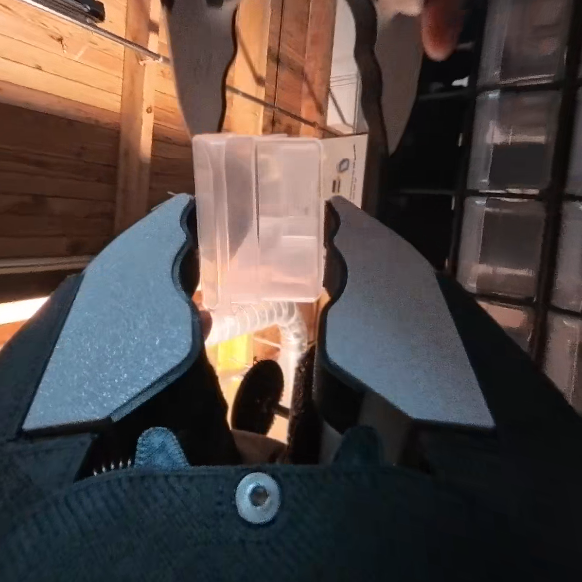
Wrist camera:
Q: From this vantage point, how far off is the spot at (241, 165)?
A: 11.3 cm
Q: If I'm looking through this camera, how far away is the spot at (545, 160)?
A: 21.4 cm
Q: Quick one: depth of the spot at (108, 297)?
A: 8.4 cm
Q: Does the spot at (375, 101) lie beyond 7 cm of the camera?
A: Yes
